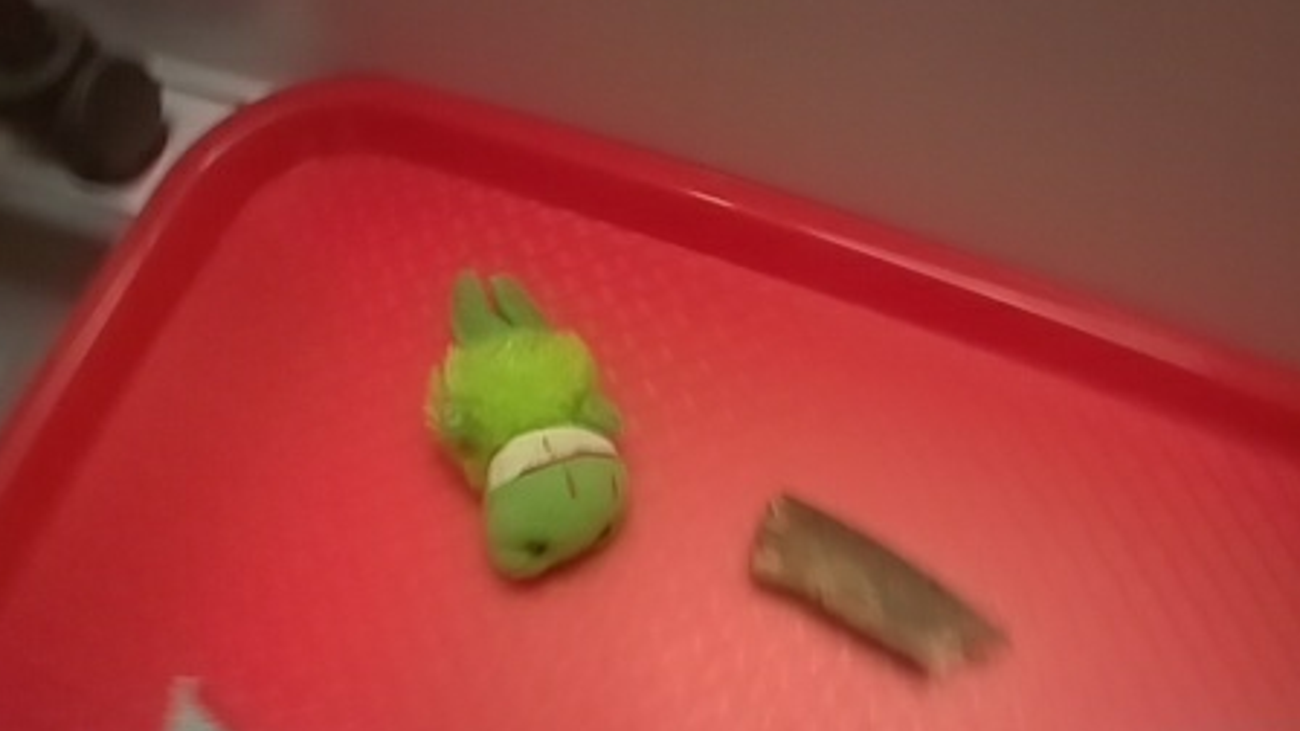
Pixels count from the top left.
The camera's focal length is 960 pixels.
1. I'd like to know the width of the green plush toy. I need it in centimetres.
4.0 centimetres
2. Report the depth value at the green plush toy. I need it in centimetres.
22.9 centimetres
3. Roughly how long would you say the green plush toy is (centimetres)?
7.8 centimetres
4. Estimate the distance that separates the red tray near (x=1211, y=546) and the green plush toy near (x=520, y=416). I need it in centimetres.
18.2 centimetres
